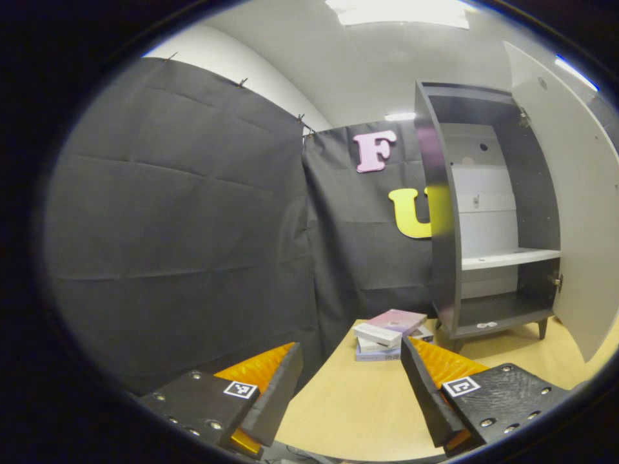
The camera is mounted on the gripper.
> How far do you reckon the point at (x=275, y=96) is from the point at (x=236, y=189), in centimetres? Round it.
169
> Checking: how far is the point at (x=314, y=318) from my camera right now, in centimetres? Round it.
110
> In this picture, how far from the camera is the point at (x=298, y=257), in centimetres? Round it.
115
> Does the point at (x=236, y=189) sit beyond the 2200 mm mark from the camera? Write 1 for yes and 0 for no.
0
